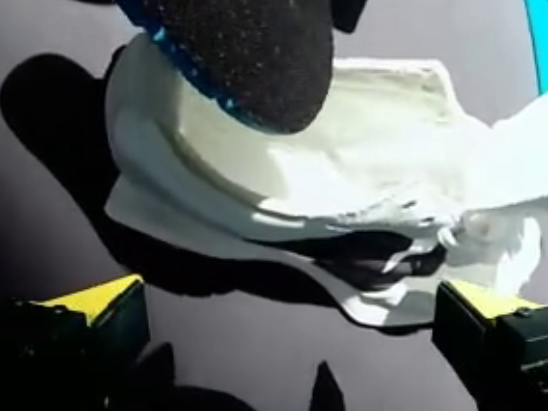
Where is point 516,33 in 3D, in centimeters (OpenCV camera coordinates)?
(31.2, -20.9, 42.0)

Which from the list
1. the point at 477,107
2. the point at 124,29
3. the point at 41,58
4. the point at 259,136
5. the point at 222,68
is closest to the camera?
the point at 222,68

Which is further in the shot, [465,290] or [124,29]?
[124,29]

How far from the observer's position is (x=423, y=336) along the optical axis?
0.255 meters

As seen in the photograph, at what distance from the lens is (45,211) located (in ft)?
0.631

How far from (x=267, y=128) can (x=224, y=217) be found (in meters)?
0.059

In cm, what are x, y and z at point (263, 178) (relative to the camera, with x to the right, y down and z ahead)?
(-0.4, -1.0, 15.1)

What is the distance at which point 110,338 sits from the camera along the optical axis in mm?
86

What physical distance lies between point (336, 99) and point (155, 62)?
86 mm

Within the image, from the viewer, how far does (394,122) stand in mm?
179

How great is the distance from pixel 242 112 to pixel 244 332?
0.151 m

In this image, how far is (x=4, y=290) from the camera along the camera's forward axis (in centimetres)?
17.4

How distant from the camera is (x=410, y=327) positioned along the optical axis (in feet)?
0.832

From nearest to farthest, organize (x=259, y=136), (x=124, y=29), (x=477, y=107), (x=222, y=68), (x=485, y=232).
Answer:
(x=222, y=68), (x=259, y=136), (x=485, y=232), (x=124, y=29), (x=477, y=107)

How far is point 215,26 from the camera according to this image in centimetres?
8.6

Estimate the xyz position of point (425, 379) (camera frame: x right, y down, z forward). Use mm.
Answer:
(100, 122, 247)

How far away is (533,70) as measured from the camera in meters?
0.409

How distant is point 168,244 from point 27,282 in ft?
0.264

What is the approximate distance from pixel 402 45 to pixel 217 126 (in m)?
0.252

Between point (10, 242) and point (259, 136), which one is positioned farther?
point (10, 242)

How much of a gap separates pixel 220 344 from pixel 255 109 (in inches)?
5.90

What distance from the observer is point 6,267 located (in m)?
0.178
